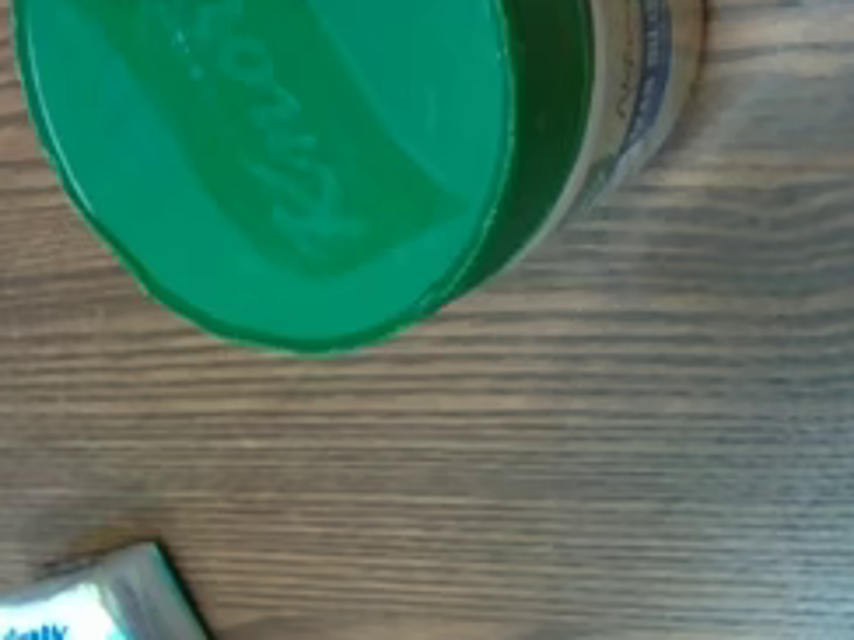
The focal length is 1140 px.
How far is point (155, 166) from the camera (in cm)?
13.6
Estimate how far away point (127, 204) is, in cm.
14.0
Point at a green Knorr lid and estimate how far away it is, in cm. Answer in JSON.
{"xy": [309, 15], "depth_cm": 12.1}
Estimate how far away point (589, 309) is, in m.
0.215
